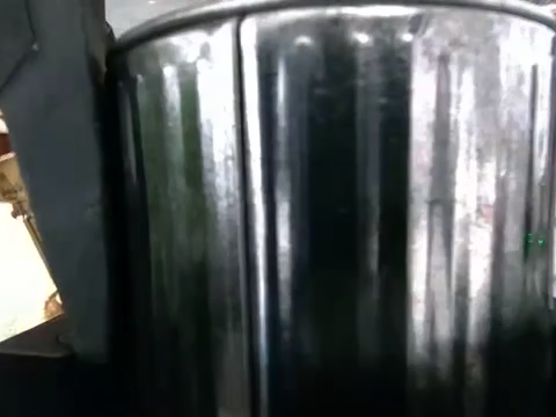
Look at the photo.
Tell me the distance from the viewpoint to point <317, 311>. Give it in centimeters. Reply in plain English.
The distance from the camera to point <317, 311> is 6 cm.
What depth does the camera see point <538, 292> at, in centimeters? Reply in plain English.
Point <538, 292> has a depth from the camera of 6 cm.
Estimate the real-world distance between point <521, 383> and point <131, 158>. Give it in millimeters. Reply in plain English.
The vector from point <521, 383> to point <131, 158> has a length of 74 mm.
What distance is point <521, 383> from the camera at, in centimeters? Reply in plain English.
The depth of point <521, 383> is 6 cm.
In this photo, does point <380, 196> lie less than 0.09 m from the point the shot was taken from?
yes
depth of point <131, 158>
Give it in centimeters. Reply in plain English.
The camera sees point <131, 158> at a depth of 6 cm.
